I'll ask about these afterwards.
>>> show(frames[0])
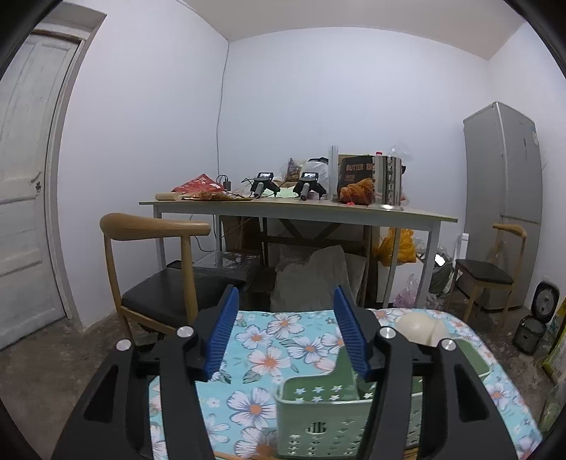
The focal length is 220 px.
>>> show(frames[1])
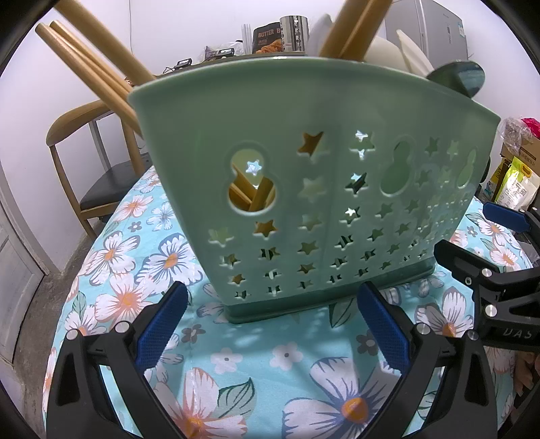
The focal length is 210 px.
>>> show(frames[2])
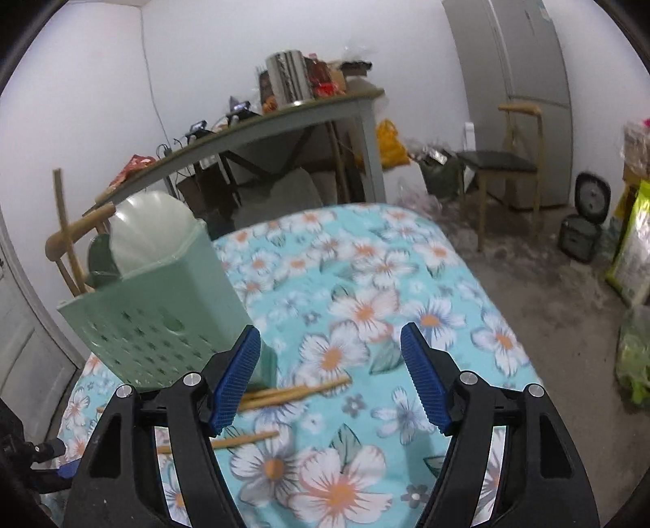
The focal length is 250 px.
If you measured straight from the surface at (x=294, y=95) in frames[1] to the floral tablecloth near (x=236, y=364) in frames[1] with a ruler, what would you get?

135 mm.

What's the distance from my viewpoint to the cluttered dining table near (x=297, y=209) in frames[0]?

667 mm.

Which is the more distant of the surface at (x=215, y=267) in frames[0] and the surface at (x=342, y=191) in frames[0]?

The surface at (x=215, y=267) in frames[0].

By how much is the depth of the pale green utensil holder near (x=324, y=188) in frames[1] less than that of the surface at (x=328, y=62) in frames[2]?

1293 mm.

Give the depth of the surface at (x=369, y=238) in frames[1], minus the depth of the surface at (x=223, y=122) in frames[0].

-1977 mm.

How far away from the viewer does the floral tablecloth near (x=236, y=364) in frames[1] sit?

105 mm.

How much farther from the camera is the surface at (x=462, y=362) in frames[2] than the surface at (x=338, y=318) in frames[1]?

41 mm.

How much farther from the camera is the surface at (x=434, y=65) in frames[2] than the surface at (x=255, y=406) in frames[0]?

1079 mm.

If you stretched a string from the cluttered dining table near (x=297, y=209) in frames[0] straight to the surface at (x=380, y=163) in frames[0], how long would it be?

300 mm.

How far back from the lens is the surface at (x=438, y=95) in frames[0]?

1382 mm.

